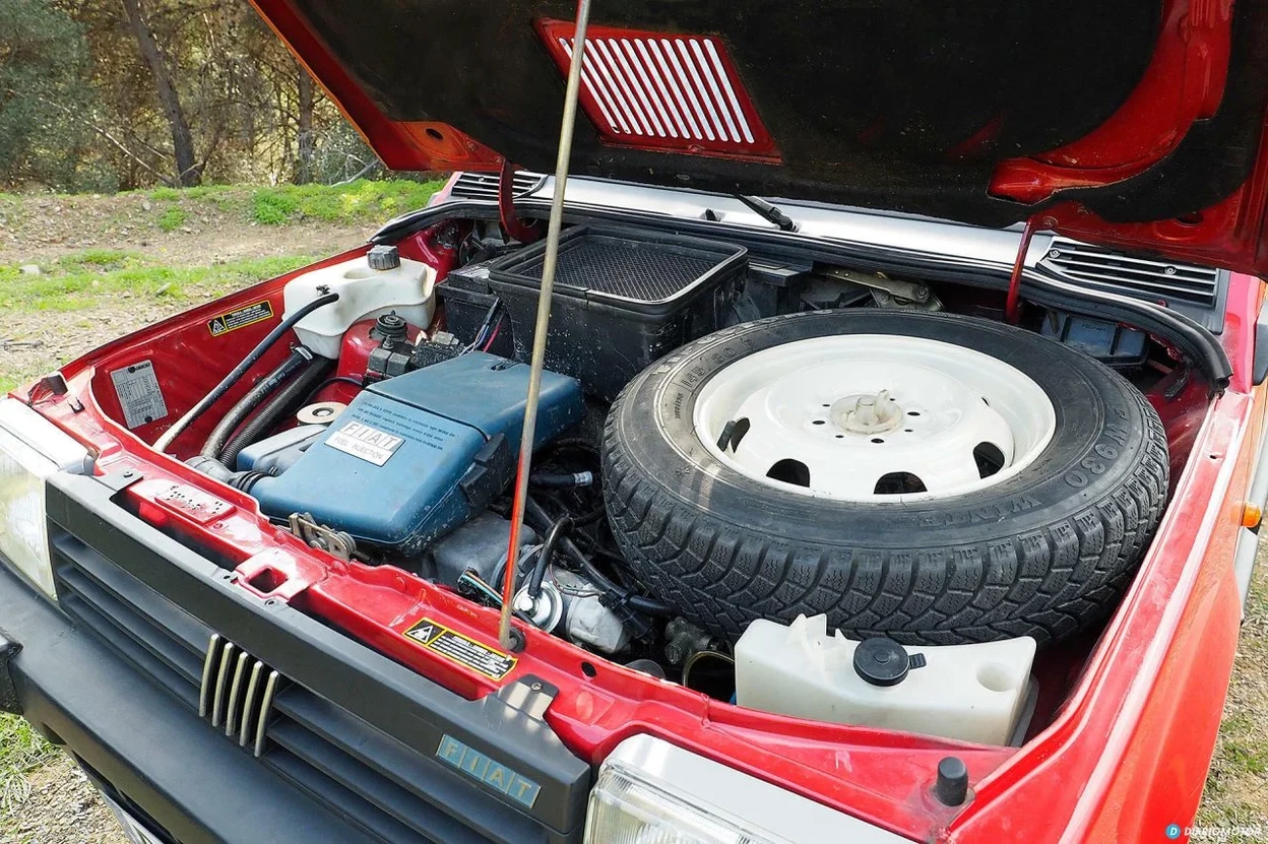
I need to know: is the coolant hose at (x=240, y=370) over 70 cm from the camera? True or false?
true
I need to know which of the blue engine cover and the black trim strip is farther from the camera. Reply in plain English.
Of the blue engine cover and the black trim strip, the one farther from the camera is the black trim strip.
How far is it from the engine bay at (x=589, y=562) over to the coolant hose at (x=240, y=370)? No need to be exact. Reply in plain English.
The 3D distance between the engine bay at (x=589, y=562) and the coolant hose at (x=240, y=370) comes to 59 cm.
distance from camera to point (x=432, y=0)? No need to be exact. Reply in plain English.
Point (x=432, y=0) has a depth from the camera of 121 cm.
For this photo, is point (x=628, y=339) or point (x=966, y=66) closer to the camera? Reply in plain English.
Looking at point (x=628, y=339) and point (x=966, y=66), the camera sits closer to point (x=966, y=66).
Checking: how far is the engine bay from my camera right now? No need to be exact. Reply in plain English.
The depth of the engine bay is 123 cm.
